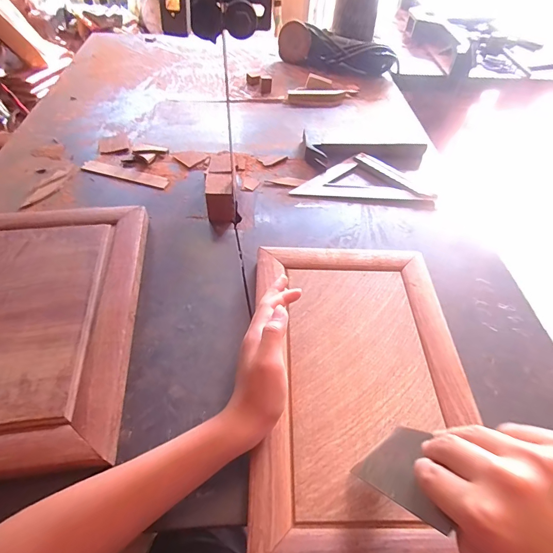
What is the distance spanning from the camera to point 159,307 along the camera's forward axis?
480 mm

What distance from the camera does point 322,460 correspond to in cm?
34.5

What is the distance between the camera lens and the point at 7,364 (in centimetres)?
39.1

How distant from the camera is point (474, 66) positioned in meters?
1.106

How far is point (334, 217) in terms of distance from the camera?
61.6 centimetres

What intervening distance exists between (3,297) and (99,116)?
21.10 inches

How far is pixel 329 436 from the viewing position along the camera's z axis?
36.0cm

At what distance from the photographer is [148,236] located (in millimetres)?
573

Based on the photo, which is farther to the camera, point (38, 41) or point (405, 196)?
point (38, 41)

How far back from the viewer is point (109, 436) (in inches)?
14.00

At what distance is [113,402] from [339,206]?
45.9 cm

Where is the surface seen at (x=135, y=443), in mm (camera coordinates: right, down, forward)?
(-145, 173, 374)

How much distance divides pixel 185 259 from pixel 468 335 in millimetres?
409

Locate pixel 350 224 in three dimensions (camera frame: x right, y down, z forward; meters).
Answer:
(0.123, -0.086, 0.607)

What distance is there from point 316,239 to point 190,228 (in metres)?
0.204

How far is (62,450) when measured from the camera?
13.42 inches

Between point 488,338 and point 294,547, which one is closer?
point 294,547

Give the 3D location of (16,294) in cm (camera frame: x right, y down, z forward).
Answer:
(-31.9, 2.2, 44.8)

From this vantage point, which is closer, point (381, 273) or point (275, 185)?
point (381, 273)

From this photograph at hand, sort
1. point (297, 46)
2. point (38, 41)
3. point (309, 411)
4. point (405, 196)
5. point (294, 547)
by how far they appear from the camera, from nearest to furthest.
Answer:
point (294, 547), point (309, 411), point (405, 196), point (297, 46), point (38, 41)

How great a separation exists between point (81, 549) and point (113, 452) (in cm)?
9.0

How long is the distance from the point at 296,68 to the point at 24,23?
1.684 m

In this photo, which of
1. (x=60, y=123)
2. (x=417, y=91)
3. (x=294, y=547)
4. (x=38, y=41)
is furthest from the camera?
(x=38, y=41)
